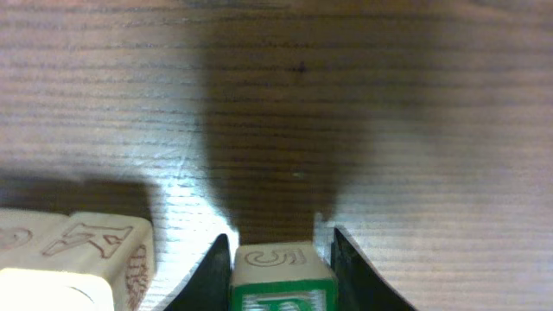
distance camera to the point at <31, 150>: 3.8 inches
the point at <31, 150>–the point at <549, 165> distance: 7.2 inches
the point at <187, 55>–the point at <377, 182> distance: 3.0 inches
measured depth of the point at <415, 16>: 3.3 inches
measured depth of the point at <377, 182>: 4.0 inches
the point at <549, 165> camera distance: 3.9 inches
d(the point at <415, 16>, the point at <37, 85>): 4.7 inches
